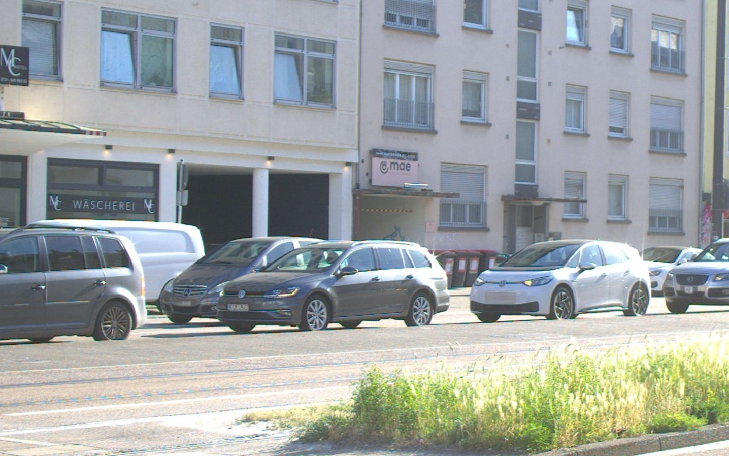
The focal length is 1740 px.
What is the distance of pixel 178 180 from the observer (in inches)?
1651

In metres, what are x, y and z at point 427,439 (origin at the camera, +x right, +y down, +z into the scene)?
(0.41, 1.37, 11.35)

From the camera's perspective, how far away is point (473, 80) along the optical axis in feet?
166

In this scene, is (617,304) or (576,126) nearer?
(617,304)

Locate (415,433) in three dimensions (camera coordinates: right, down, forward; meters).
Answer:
(0.33, 1.33, 11.36)

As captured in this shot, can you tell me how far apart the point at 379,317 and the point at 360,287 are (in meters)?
0.76

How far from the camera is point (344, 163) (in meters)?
46.4

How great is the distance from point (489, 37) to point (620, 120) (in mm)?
7508

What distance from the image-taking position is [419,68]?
160ft

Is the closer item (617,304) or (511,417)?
(511,417)

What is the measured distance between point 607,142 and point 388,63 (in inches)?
439

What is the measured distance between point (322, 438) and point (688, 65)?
5007 centimetres

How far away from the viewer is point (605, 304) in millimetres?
32313

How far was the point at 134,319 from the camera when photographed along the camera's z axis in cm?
2382

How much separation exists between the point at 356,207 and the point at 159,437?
34710mm

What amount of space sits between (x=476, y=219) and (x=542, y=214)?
3.98 m

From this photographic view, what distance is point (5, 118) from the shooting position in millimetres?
34978

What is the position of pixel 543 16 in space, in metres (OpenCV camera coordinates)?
(5.48, -6.43, 53.18)

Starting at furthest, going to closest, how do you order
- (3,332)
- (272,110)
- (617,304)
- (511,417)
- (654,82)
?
(654,82) → (272,110) → (617,304) → (3,332) → (511,417)

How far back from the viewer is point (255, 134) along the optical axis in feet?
142

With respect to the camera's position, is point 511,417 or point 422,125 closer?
point 511,417

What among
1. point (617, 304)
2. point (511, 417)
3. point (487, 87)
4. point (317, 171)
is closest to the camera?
point (511, 417)

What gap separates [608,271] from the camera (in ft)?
106
